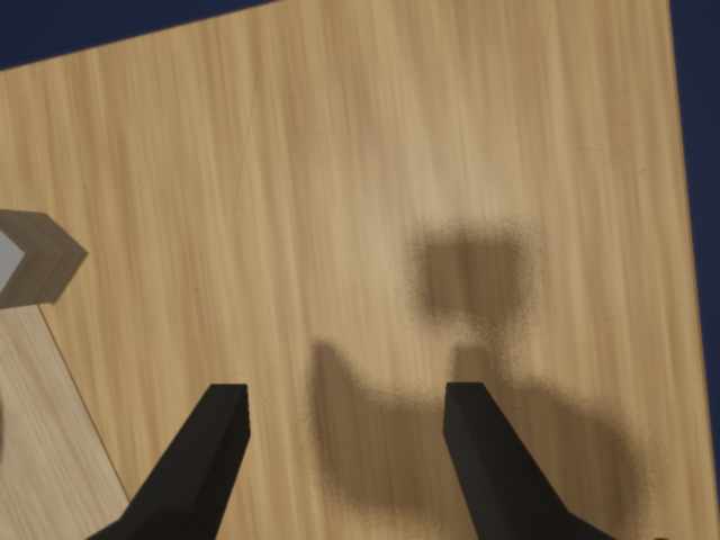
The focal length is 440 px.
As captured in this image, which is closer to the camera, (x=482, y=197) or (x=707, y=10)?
(x=482, y=197)

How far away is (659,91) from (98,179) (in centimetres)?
24.9

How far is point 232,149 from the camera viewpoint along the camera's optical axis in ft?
0.658

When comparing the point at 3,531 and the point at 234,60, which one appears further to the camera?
the point at 3,531

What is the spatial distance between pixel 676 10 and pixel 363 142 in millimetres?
1097

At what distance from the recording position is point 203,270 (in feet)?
0.678

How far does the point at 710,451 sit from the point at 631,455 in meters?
0.028

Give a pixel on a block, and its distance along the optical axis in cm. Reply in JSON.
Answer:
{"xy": [34, 259], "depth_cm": 19.2}

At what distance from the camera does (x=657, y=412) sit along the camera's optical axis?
0.170 m

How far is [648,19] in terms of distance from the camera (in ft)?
0.538

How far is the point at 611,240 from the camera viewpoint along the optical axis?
170mm

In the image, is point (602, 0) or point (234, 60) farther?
point (234, 60)

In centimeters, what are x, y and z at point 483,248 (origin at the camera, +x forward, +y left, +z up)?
(18.0, -5.1, 0.9)

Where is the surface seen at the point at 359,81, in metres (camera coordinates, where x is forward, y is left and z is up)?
(0.187, 0.000, 0.081)

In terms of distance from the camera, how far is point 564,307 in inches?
6.89

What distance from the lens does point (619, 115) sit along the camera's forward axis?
0.550 feet

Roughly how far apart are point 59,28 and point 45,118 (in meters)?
1.351

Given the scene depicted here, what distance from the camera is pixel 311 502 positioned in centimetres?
20.1
